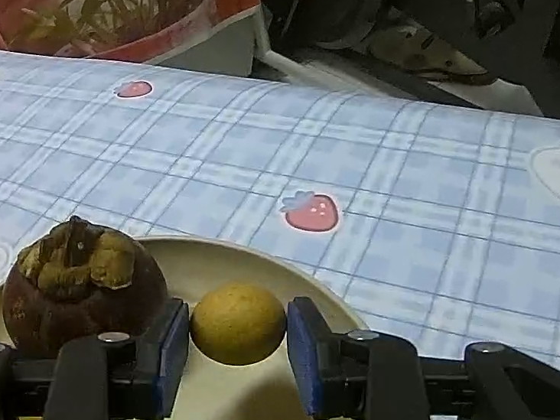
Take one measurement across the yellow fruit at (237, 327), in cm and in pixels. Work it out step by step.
Actual size ≈ 2.0 cm
Edge pixels: (235, 365), (240, 282)
Size in the image = √((240 − 235)² + (365 − 282)²) = 83 px
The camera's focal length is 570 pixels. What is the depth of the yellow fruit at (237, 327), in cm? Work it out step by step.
Depth = focal length × actual size / size in the image = 570 × 2.0 / 83 = 13.7 cm
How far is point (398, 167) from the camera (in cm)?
27.1
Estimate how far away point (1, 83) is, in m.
0.441
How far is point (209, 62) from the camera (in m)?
1.147
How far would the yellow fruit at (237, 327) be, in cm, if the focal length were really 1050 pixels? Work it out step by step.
Depth = focal length × actual size / size in the image = 1050 × 2.0 / 83 = 25.3 cm
